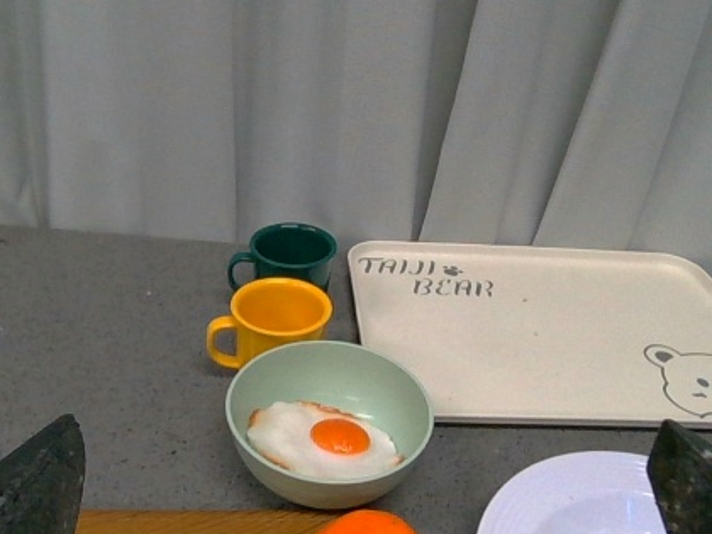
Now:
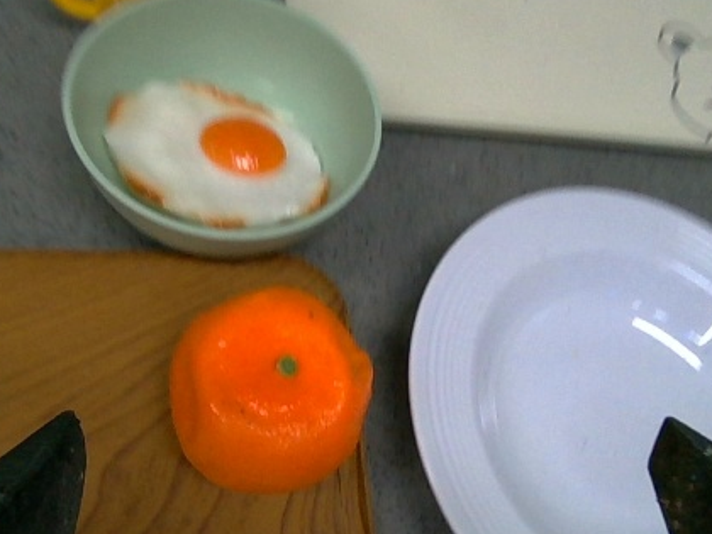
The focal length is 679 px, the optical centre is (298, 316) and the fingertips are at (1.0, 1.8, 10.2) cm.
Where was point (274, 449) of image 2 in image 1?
out of view
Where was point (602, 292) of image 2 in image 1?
[627, 525]
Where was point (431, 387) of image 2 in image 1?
out of view
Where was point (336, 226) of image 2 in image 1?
[411, 492]
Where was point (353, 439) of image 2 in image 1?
out of view
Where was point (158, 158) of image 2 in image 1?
[283, 446]
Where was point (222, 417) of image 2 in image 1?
out of view
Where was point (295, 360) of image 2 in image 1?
out of view
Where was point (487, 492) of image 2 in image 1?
out of view
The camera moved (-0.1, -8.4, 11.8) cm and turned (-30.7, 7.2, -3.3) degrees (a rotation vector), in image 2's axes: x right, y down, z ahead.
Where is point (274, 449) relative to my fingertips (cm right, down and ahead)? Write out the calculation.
In image 1: out of view, so can't triangulate
Estimated depth ≈ 21.7 cm
Right of the camera = (x - centre x) × depth / focal length = (274 - 298) × 21.7 / 679 = -0.8 cm
Down from the camera = (y - centre y) × depth / focal length = (449 - 316) × 21.7 / 679 = 4.3 cm
From the fingertips = (right, down, depth) - fingertips = (-0.8, 4.3, 21.7) - (1.0, 1.8, 10.2) = (-1.8, 2.5, 11.5) cm
Would closing now pinch that exact spot? no
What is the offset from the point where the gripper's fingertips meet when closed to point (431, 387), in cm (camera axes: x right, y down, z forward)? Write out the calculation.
In image 1: out of view, so can't triangulate
Estimated depth ≈ 27.1 cm
Right of the camera = (x - centre x) × depth / focal length = (431 - 298) × 27.1 / 679 = 5.3 cm
Down from the camera = (y - centre y) × depth / focal length = (387 - 316) × 27.1 / 679 = 2.8 cm
From the fingertips = (right, down, depth) - fingertips = (5.3, 2.8, 27.1) - (1.0, 1.8, 10.2) = (4.3, 1.0, 16.9) cm
Would closing now pinch that exact spot? no
